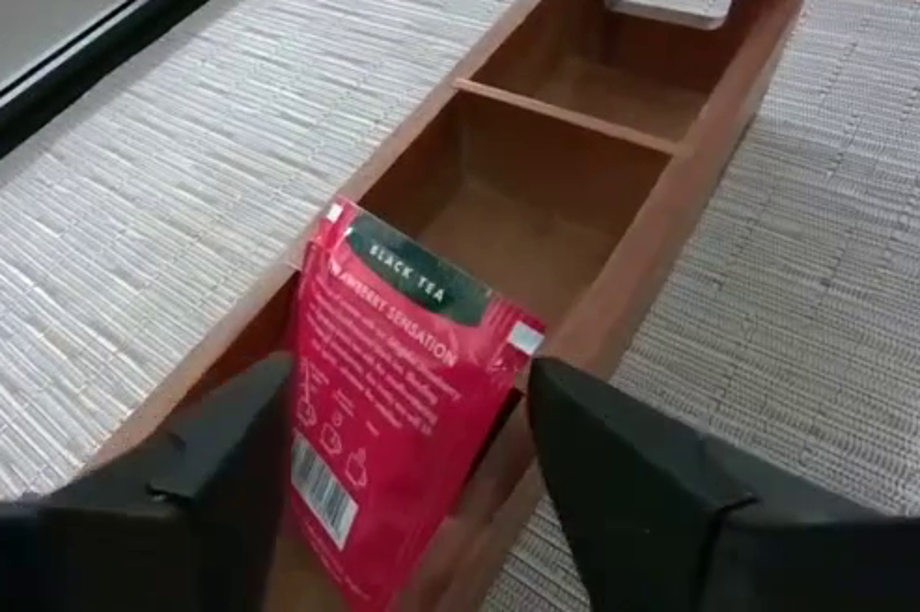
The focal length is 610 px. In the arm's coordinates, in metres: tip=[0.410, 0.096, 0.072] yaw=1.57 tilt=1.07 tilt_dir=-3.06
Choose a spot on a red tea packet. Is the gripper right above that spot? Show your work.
Red tea packet: pixel (394, 428)
Going straight down, the gripper lands at: (428, 401)
Gap right in the picture ≈ -0.008 m
Gap up in the picture ≈ -0.003 m
Picture right, in the arm's axes = (cos(yaw), sin(yaw)) = (cos(1.57), sin(1.57)) = (0.001, 1.000)
Picture up, in the arm's axes = (-sin(yaw), cos(yaw)) = (-1.000, 0.001)
Move = gap right × picture right + gap up × picture up = -0.008 × (0.001, 1.000) + (-0.003) × (-1.000, 0.001) = (0.003, -0.008) m
Goal = tip + move = (0.410, 0.096) + (0.003, -0.008) = (0.413, 0.088) m
Length of the move = √(0.003² + (-0.008)²) = 0.009 m
Lined up (within 0.02 m)? 0.009 < 0.02, so yes
